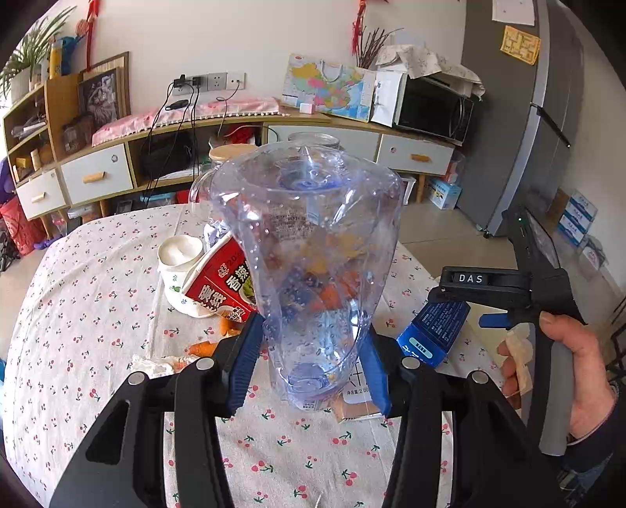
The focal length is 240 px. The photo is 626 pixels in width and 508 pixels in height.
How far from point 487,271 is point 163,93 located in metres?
1.248

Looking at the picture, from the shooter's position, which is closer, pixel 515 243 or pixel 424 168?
pixel 515 243

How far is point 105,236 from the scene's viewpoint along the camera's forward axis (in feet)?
1.129

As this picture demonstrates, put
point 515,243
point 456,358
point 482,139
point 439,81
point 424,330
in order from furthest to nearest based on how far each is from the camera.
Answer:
1. point 482,139
2. point 439,81
3. point 456,358
4. point 424,330
5. point 515,243

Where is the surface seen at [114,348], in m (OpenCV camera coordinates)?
(-0.233, 0.108, 0.204)

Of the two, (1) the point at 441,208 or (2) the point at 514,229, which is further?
(1) the point at 441,208

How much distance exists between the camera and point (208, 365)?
7.3 centimetres

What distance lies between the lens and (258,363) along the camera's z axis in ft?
0.764

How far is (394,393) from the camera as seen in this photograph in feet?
0.213

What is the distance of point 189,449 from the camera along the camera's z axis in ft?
0.127

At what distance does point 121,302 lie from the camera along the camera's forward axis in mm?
254

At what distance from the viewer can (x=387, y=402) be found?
0.063m

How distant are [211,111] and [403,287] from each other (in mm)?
842

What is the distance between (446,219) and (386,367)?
1343 mm

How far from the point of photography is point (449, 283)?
0.598 feet

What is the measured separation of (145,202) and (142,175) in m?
0.117

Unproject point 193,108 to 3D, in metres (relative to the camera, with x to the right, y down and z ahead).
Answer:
(-0.422, -0.549, 0.684)

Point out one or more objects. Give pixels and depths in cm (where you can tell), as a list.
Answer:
- clear crushed plastic bottle (309, 250)
- white cup (178, 258): 22.7 cm
